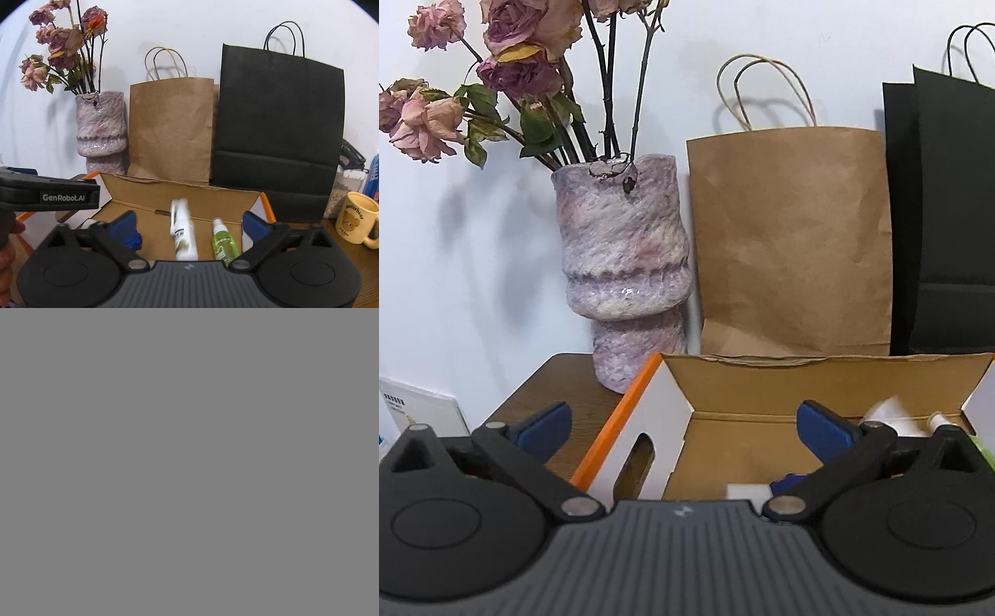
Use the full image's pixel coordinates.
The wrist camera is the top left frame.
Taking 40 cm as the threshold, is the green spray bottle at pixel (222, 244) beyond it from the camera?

No.

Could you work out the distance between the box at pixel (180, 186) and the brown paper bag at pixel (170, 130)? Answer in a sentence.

The box at pixel (180, 186) and the brown paper bag at pixel (170, 130) are 12.5 cm apart.

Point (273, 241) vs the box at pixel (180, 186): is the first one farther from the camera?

No.

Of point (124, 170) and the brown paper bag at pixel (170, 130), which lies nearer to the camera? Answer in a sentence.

Comparing how far point (124, 170) and the brown paper bag at pixel (170, 130) are from the camera, the nearer is the brown paper bag at pixel (170, 130).

